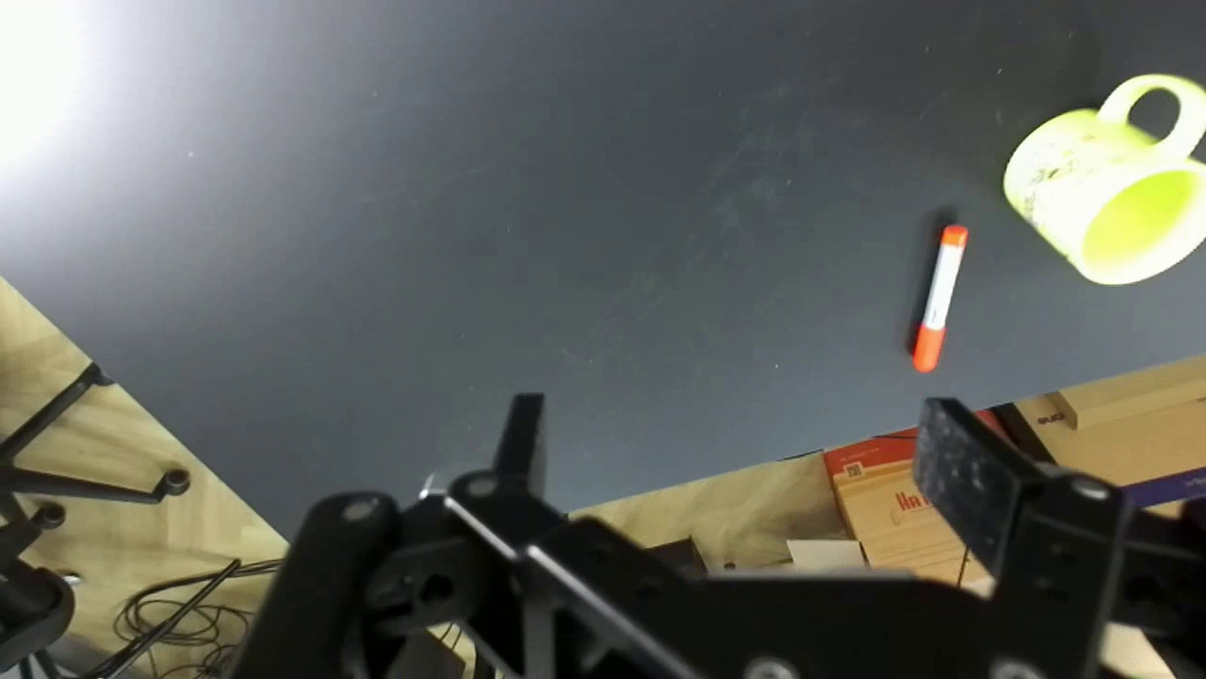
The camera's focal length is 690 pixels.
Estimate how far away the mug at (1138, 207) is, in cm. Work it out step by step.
Physical size ≈ 12.1 cm
Edges: (1088, 109), (1169, 267)
Apparent size = √((1169 - 1088)² + (267 - 109)²) = 178 px
Distance from the camera = focal length × physical size / apparent size = 690 × 12.1 / 178 = 46.9 cm
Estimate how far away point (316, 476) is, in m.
0.695
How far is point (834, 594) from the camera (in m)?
0.093
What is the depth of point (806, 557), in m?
1.721
